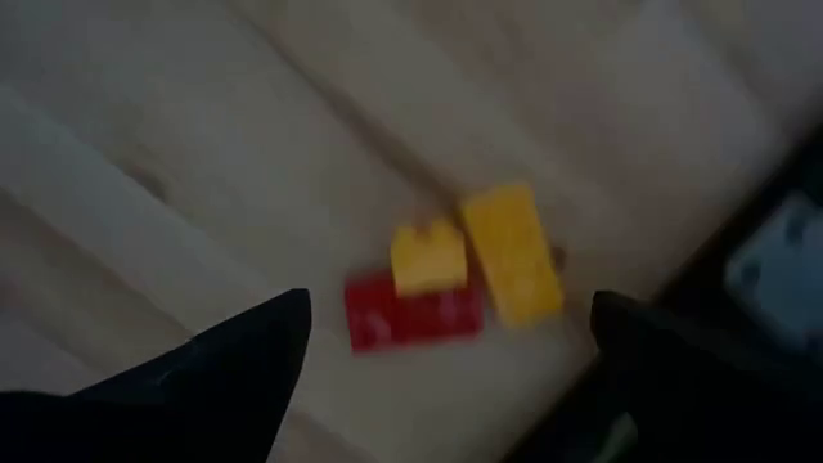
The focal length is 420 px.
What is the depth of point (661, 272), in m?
0.224
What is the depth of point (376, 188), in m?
0.205
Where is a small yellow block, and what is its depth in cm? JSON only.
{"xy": [502, 217], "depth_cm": 19.2}
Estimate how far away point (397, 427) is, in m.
0.230
